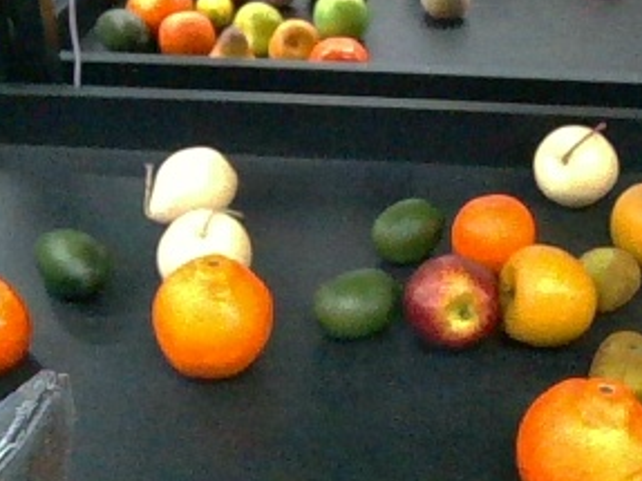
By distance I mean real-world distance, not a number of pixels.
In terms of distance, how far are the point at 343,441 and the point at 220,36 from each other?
3.391 feet

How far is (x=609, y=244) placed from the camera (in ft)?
3.073

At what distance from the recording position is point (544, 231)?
3.150 feet

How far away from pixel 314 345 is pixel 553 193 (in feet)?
1.203

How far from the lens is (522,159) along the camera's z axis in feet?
3.541

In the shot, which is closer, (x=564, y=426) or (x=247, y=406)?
(x=564, y=426)

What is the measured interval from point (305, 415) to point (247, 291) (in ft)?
0.359

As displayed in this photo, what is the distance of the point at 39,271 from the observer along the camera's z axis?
895 mm

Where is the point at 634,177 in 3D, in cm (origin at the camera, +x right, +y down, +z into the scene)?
(37.8, -7.5, 105.6)

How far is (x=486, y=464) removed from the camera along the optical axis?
67.3 centimetres

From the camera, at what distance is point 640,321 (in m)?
0.811

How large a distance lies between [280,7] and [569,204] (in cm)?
83.0

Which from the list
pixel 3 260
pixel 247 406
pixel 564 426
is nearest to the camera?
pixel 564 426

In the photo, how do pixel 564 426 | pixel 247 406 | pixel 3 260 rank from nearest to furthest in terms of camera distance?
pixel 564 426, pixel 247 406, pixel 3 260

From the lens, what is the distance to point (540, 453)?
23.93 inches

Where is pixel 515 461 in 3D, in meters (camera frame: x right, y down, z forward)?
(0.148, 0.167, 0.674)

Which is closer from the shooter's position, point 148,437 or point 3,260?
point 148,437

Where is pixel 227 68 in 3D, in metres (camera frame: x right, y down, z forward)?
(-0.130, -0.240, 1.238)

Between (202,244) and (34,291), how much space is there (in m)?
0.177

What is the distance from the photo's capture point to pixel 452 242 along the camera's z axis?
2.924 ft

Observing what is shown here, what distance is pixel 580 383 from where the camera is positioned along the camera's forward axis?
63.2 centimetres

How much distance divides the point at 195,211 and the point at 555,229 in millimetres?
389
